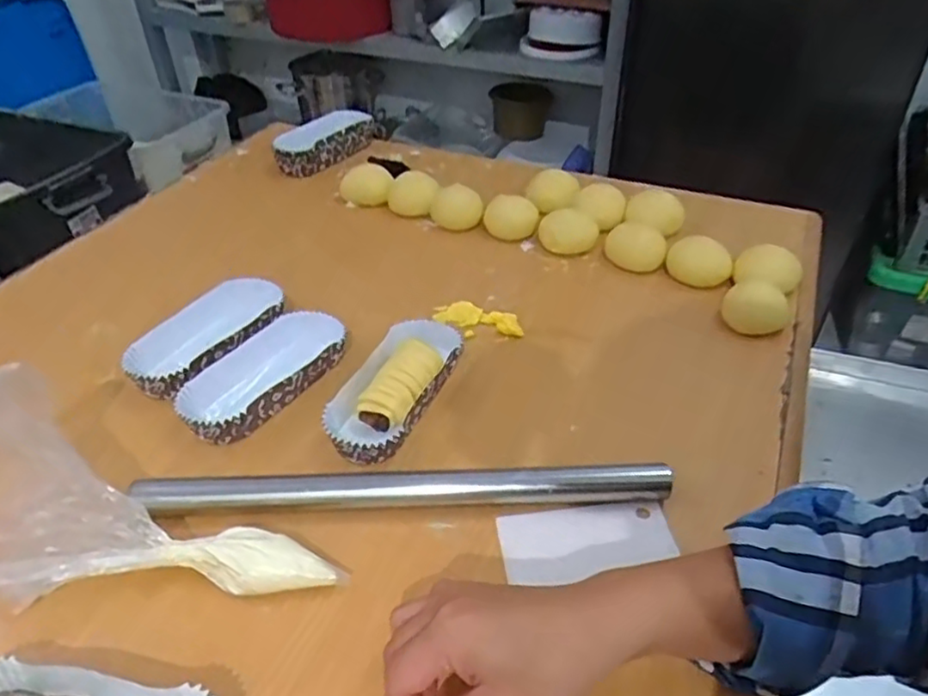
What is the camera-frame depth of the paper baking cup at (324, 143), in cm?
84.4
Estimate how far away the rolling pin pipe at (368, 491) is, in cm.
44.7
